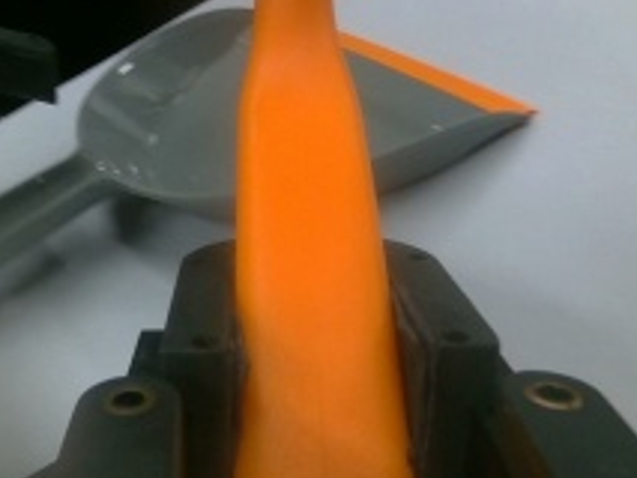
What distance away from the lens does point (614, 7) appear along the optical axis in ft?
0.997

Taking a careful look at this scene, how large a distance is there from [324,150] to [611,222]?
161mm

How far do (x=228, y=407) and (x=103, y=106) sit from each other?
0.834 ft

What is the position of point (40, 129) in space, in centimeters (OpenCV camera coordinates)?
(-16.1, -6.3, 36.1)

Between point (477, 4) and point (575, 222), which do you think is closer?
point (575, 222)

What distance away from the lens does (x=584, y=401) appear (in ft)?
0.229

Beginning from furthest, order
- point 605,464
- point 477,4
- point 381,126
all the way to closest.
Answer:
point 477,4 > point 381,126 > point 605,464

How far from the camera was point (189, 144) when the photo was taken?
30.5 cm

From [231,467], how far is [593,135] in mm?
214

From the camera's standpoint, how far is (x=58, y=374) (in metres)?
0.225

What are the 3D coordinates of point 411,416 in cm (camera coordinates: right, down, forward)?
(1.1, 2.1, 7.9)

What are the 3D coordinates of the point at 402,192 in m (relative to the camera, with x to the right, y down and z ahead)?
(0.031, -0.017, 0.251)

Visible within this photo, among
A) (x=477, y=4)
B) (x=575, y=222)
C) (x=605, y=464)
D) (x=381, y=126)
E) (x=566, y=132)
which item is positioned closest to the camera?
(x=605, y=464)

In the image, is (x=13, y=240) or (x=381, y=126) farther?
(x=381, y=126)

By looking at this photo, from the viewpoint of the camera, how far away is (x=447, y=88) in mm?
284

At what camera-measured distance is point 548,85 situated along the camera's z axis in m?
0.276

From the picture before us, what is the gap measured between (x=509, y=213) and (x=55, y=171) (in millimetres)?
172

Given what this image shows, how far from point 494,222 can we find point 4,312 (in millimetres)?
194

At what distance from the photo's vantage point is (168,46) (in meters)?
0.341

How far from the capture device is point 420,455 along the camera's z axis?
3.03 inches

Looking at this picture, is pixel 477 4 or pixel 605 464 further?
pixel 477 4

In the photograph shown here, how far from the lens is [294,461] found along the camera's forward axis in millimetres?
74

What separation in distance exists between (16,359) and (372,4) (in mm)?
259
